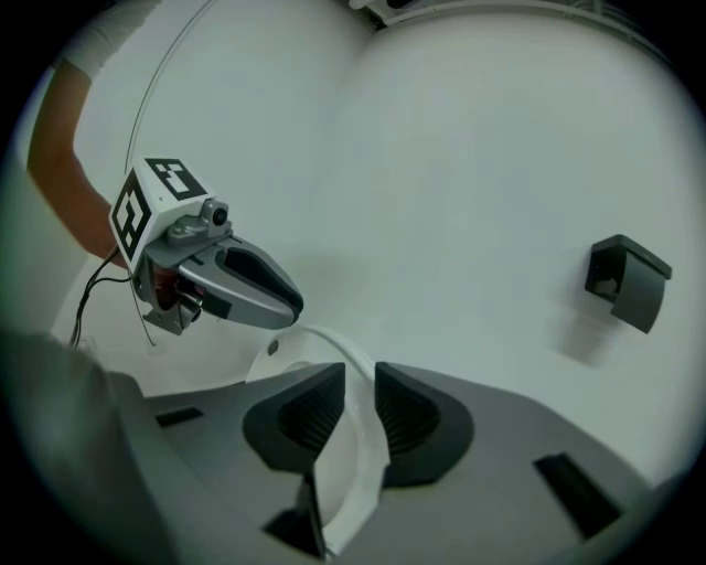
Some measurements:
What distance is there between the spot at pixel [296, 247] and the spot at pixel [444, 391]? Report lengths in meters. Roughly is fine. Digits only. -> 0.56
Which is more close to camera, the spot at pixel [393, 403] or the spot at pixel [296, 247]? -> spot at pixel [393, 403]
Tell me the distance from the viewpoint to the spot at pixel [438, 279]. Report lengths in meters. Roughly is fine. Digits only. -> 0.32
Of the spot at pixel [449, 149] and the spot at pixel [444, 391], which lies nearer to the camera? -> spot at pixel [444, 391]
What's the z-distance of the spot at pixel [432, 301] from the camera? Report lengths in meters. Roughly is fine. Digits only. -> 0.32
